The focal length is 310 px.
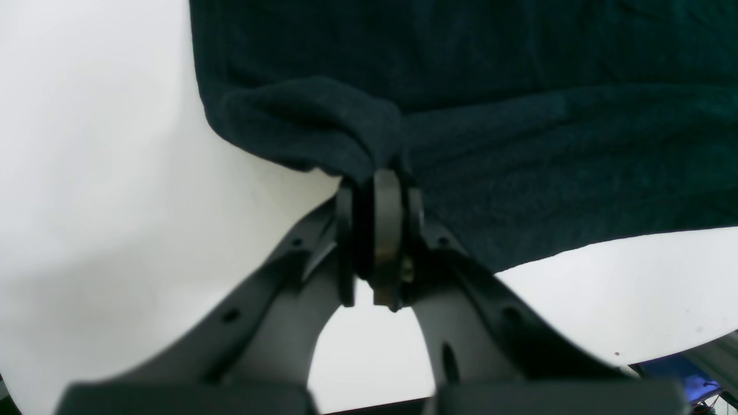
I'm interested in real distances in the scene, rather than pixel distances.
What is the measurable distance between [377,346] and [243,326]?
186 millimetres

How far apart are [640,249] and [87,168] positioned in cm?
38.9

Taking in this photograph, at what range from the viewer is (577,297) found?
20.3cm

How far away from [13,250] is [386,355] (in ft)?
1.04

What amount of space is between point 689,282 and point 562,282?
75mm

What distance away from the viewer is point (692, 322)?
0.20 meters

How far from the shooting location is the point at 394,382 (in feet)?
0.75

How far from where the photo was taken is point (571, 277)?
0.20 meters

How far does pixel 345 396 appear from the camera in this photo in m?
0.23

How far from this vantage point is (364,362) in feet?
0.75

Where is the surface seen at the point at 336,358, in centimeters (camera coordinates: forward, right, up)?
(23.3, -2.9, -11.0)

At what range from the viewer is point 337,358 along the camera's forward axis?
0.23 metres

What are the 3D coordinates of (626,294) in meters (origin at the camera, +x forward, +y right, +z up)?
(0.197, 0.160, -0.053)

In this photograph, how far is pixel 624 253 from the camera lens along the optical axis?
0.631ft

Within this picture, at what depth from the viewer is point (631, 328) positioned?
0.20m

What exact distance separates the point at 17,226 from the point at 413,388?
0.34 meters

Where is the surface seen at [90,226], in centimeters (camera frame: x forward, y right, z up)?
(24.3, -22.4, -1.3)
